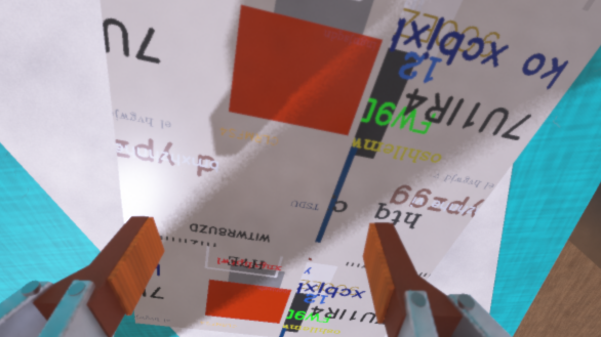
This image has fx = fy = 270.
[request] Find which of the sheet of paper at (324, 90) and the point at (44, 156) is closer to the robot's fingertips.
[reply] sheet of paper
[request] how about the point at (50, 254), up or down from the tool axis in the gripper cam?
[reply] down
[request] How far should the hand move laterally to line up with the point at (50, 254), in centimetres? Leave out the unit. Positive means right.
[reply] -15.0
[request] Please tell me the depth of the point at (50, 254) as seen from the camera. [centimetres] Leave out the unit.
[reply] 18.3
